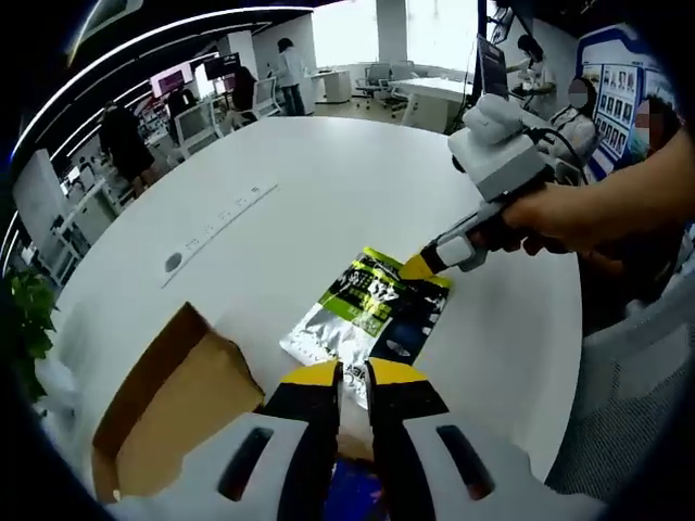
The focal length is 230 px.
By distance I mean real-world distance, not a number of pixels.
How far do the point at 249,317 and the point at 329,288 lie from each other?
0.101 m

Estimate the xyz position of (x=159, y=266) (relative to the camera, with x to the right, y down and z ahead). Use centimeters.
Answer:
(-35.4, 1.3, 30.2)

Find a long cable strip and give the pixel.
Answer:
[218, 224]

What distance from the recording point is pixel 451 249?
181 mm

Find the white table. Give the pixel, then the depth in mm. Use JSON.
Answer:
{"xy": [326, 174], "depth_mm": 429}

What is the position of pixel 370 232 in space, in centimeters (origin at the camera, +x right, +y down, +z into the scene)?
(2.2, -3.6, 31.5)

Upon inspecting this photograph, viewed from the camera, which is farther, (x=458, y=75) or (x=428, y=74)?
(x=428, y=74)

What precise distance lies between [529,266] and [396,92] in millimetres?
3813

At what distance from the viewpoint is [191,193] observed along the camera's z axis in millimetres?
456

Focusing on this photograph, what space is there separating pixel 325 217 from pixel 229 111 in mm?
3529

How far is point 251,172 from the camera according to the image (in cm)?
47.6

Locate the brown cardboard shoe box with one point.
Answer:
[174,401]

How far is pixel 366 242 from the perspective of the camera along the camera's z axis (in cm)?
30.3

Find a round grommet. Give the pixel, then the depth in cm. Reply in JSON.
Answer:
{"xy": [176, 261], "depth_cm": 30.7}

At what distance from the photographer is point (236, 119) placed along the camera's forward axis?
2.371 m

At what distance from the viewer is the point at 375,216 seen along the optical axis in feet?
1.105

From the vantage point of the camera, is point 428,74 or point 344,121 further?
point 428,74

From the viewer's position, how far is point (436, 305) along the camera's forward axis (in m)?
0.236

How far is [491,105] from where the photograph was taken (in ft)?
0.366

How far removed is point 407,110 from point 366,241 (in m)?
2.306

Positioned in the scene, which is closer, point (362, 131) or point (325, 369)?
point (325, 369)
